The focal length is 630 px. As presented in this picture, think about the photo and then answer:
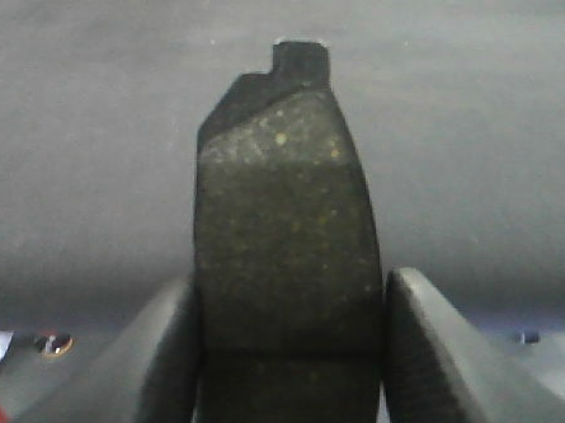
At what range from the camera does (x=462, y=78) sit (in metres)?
0.78

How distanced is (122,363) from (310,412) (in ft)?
0.16

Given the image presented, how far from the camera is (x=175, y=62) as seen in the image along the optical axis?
0.80m

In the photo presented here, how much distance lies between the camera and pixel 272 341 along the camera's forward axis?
12.0 cm

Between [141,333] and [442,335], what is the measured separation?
44 millimetres

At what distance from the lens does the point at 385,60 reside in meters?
0.82

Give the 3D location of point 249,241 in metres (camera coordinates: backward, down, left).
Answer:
(-0.118, 0.006, 0.006)

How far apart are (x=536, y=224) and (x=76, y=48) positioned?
60.9 centimetres

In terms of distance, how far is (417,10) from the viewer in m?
0.98

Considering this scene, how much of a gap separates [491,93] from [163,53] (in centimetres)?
42.4

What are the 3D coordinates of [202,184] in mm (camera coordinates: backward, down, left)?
(-122, -5, 16)

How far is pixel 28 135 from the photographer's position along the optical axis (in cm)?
65.5

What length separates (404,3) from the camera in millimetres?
1003

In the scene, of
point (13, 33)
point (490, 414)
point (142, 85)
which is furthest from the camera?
point (13, 33)

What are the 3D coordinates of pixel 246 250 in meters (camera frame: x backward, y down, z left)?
(-0.118, 0.007, 0.007)

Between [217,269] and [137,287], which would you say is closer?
[217,269]

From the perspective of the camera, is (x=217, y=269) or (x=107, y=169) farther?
(x=107, y=169)

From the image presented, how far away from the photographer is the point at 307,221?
118 mm

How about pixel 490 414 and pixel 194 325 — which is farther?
pixel 194 325

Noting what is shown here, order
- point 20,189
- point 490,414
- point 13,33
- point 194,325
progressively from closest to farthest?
1. point 490,414
2. point 194,325
3. point 20,189
4. point 13,33

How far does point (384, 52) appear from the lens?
0.84 metres

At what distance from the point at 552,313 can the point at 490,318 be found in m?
0.05
